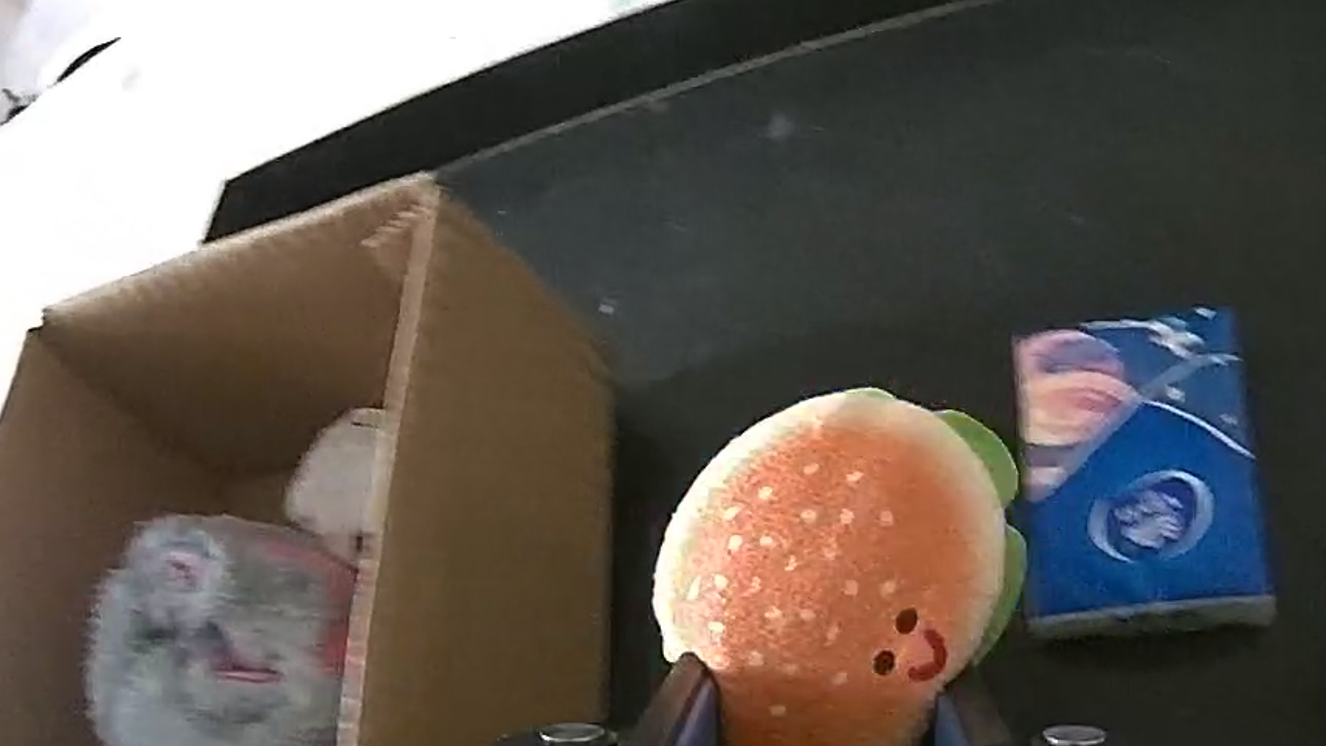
<question>Before the grasp: does the blue tissue packet at (1137, 450) fit within a 6 centimetres grip aperture?</question>
<answer>Yes</answer>
<question>Which is closer to where the photo was taken from, the blue tissue packet at (1137, 450) or the black tray at (1188, 86)?</question>
<answer>blue tissue packet</answer>
